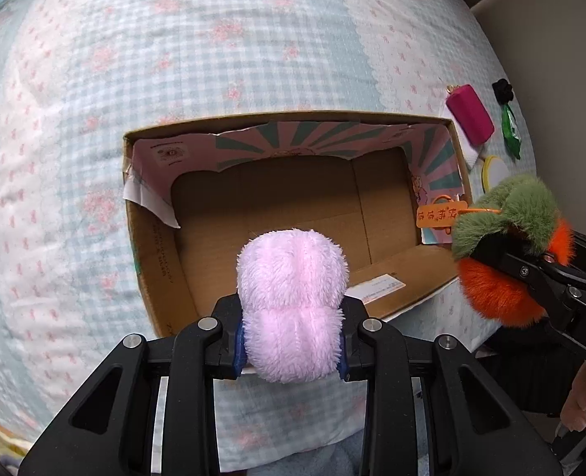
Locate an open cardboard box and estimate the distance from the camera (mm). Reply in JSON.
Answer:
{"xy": [158, 274], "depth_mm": 169}

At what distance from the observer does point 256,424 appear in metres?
0.27

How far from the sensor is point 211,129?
0.532ft

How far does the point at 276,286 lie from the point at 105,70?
33.2 centimetres

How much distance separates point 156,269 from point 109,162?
0.15 m

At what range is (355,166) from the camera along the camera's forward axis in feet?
0.95

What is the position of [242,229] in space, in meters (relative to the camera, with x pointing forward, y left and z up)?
(0.257, 0.051, 0.008)

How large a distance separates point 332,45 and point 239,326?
36.2cm

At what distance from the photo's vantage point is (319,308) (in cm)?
8.4

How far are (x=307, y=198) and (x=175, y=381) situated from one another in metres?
0.24

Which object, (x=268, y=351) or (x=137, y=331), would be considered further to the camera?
(x=137, y=331)

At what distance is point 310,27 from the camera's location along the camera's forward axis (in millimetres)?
265

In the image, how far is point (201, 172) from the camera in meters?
0.24

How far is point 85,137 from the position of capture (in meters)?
0.20

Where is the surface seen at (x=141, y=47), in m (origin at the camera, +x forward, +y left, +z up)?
(0.206, 0.190, 0.230)

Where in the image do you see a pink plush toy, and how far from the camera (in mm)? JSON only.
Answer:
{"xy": [291, 290], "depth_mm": 83}

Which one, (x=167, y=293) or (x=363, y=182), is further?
(x=363, y=182)

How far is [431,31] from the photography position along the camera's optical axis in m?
0.33

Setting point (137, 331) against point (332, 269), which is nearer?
point (332, 269)

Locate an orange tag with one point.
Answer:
[439,217]
